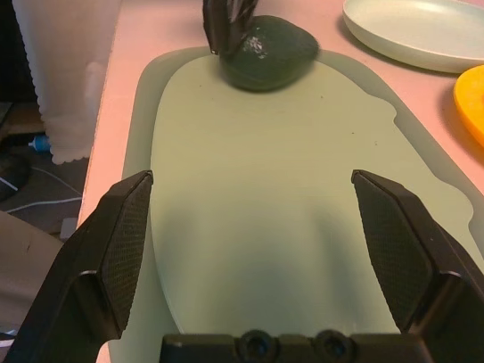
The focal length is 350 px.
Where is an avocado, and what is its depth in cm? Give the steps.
Position in the image: (278, 51)
Endpoints: (239, 88), (296, 26)
Span in the image = sqrt((296 - 239)^2 + (88 - 26)^2) = 84 px
Physical span: about 6.9 cm
Depth = focal length * physical span / span in the image = 350 * 6.9 / 84 = 28.8 cm
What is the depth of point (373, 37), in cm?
36.8
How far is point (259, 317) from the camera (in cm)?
16.6
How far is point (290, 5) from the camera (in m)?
0.467
